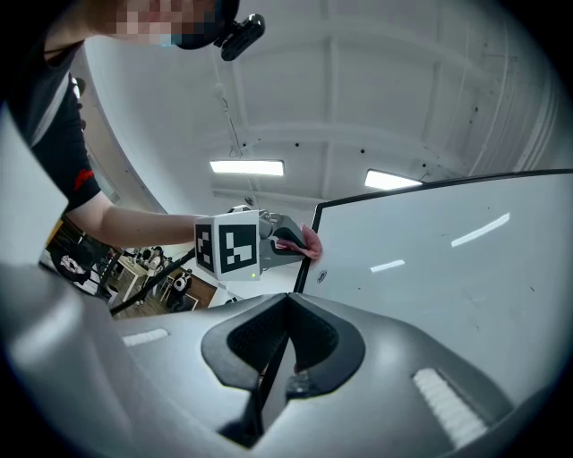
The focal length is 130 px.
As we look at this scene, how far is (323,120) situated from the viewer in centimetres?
167.4

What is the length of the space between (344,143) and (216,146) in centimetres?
261.1

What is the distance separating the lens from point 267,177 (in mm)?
2795

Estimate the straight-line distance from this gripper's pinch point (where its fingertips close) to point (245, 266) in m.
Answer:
0.07

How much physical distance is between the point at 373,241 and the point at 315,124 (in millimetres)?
2233

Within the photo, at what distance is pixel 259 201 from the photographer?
126.70 inches

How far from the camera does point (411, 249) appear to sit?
0.593 feet

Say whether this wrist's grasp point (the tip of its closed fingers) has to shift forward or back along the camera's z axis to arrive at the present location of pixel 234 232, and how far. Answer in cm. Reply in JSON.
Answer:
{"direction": "forward", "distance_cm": 3.3}

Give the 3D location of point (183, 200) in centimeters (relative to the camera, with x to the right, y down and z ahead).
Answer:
(-255.1, -65.5, 280.0)

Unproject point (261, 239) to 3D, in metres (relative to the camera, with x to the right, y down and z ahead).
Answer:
(-0.035, 0.016, 0.185)

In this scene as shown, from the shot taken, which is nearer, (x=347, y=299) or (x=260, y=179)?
(x=347, y=299)

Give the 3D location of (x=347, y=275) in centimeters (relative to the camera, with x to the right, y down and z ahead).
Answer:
(10.6, 8.5, 21.9)

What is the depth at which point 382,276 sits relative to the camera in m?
0.18

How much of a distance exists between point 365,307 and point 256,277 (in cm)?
16.7

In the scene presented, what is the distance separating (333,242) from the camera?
0.926 feet

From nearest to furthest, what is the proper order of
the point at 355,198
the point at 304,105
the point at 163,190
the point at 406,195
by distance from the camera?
the point at 406,195 < the point at 355,198 < the point at 304,105 < the point at 163,190

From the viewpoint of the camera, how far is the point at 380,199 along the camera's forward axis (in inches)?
11.15

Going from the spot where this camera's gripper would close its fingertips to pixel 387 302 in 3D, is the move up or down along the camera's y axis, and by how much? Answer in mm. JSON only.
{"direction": "down", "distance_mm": 57}

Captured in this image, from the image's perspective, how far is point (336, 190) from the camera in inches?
98.40

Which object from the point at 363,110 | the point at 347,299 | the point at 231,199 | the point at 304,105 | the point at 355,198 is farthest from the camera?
the point at 231,199

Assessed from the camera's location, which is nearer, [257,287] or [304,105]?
[304,105]

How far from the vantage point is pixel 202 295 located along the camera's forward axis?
14.863 ft

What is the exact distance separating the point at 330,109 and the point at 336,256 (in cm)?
222.3

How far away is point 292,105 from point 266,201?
2.04m

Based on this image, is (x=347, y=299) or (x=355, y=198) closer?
(x=347, y=299)

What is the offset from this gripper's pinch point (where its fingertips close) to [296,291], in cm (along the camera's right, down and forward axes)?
(2.5, 7.0, 14.0)

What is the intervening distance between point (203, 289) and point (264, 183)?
481.4 cm
